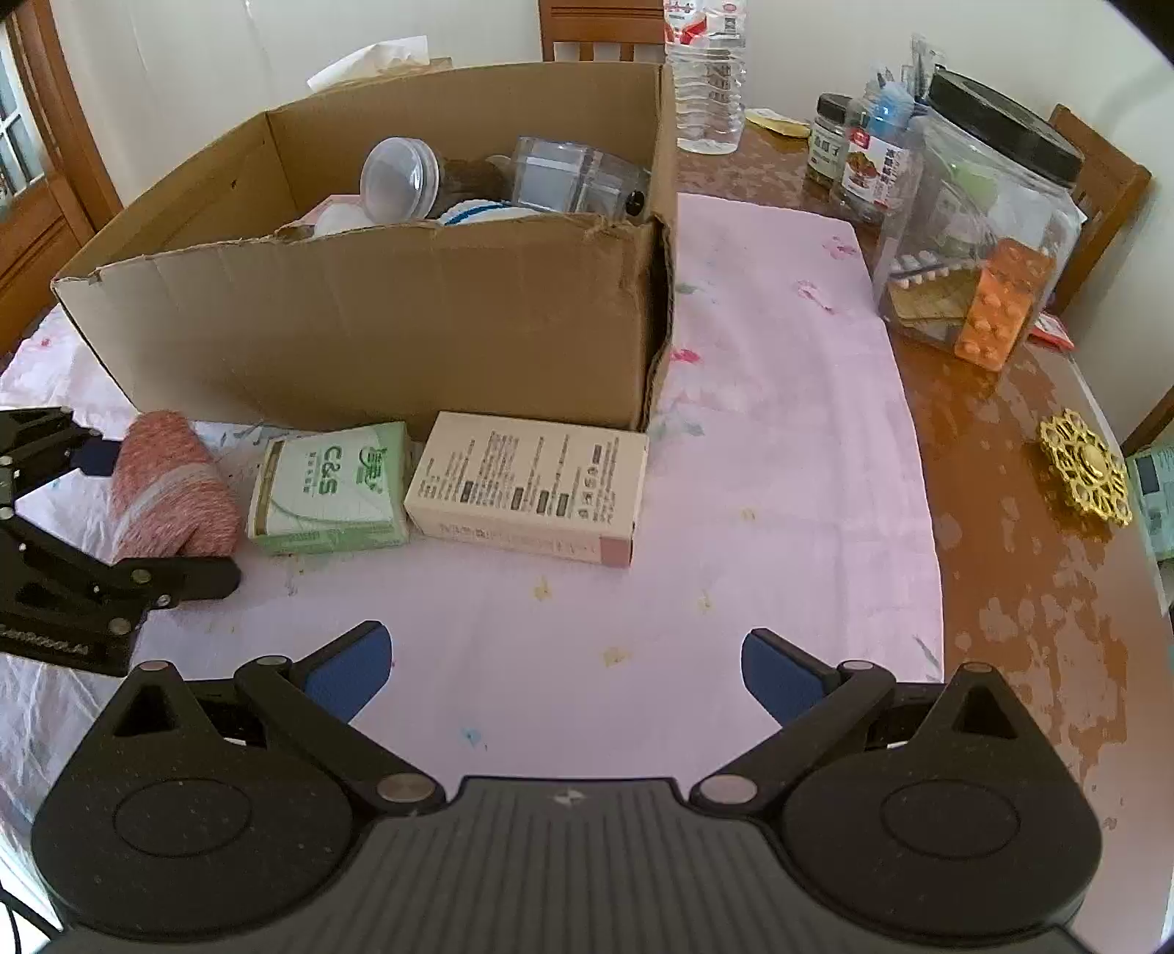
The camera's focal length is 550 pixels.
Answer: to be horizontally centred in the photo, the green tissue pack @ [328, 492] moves right.
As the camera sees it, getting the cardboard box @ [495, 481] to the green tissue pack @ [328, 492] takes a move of 6 centimetres left, 0 centimetres down and 1 centimetre forward.
